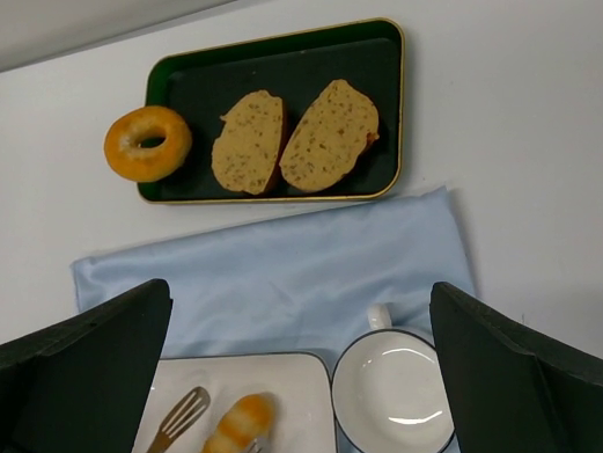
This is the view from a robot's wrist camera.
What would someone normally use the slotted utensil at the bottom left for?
Lifting or turning food
What depth would a depth sensor at the camera report for the spot at column 79, row 294? [centimeters] Number only.
55.8
Estimate the distance between the camera and the dark green tray at column 306, row 68. [centimeters] Number only.
48.8
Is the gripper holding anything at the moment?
No, nothing
What's the camera's distance to the spot at column 428, row 183? [centimeters] Number only.
42.1
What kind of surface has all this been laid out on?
A plain white tabletop
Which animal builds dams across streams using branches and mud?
The beaver
